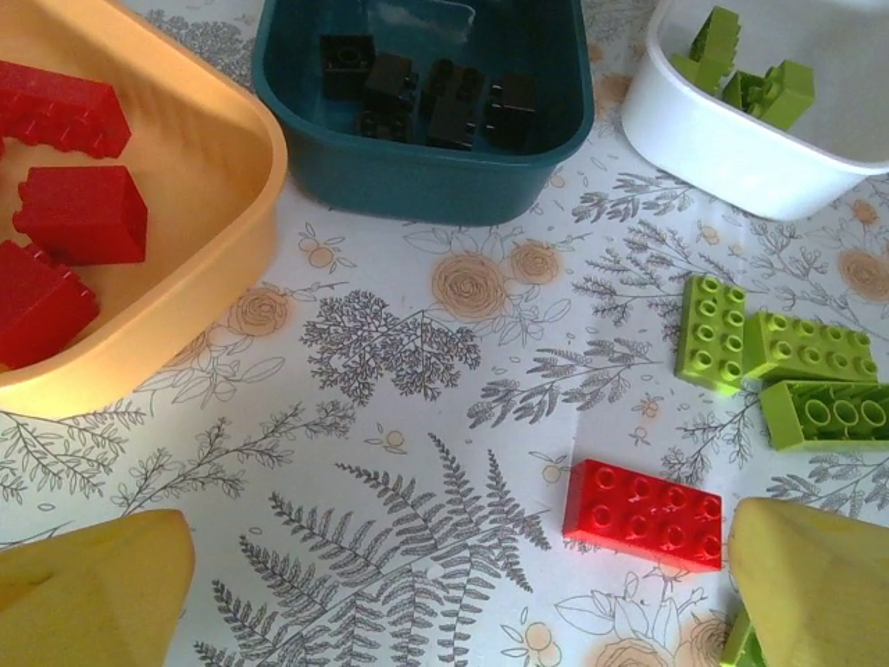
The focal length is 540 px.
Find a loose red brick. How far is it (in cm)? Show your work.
Location: (643, 514)
Edges: (636, 554), (657, 478)
Apparent size = sqrt((657 - 636)^2 + (554 - 478)^2) = 79 px
Actual size: about 3.3 cm
Distance from the camera = focal length * actual size / apparent size = 540 * 3.3 / 79 = 22.6 cm
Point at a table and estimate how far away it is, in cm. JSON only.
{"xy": [417, 348], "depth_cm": 26.5}
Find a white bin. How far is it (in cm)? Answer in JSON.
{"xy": [723, 152], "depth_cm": 30.7}
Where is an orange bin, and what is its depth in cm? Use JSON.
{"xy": [207, 209], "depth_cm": 27.4}
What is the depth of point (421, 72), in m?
0.350
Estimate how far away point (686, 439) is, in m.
0.267
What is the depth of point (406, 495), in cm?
23.3
